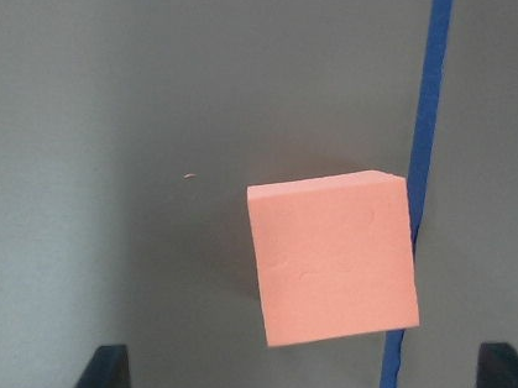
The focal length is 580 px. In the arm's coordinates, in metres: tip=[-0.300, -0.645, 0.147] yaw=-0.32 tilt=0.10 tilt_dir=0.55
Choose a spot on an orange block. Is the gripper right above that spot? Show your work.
Orange block: pixel (330, 235)
Spot straight below the gripper: (279, 290)
Offset right in the picture ~ 0.021 m
Offset up in the picture ~ 0.022 m
Picture right, in the arm's axes = (cos(yaw), sin(yaw)) = (cos(-0.32), sin(-0.32)) = (0.949, -0.315)
Picture up, in the arm's axes = (-sin(yaw), cos(yaw)) = (0.315, 0.949)
Move = offset right * picture right + offset up * picture up = 0.021 * (0.949, -0.315) + 0.022 * (0.315, 0.949) = (0.027, 0.014) m
Goal = tip + move = (-0.300, -0.645) + (0.027, 0.014) = (-0.273, -0.631) m
Length of the move = sqrt(0.027**2 + 0.014**2) = 0.030 m
Lined up (within 0.02 m)? 0.030 >= 0.02, so no
